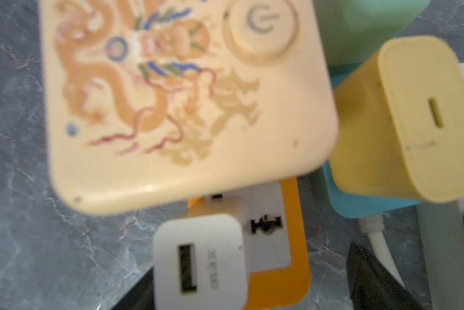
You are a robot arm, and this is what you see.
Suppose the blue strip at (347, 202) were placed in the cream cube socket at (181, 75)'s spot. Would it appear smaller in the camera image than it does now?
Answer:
no
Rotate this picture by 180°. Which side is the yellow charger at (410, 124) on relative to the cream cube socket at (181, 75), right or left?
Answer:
left
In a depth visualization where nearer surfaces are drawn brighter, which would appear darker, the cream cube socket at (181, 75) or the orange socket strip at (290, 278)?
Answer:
the orange socket strip
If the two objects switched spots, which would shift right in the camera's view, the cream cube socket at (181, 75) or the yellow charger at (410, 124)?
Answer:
the cream cube socket
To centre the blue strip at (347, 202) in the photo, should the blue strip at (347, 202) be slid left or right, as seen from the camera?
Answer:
left
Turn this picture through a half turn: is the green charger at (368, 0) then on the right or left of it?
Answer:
left
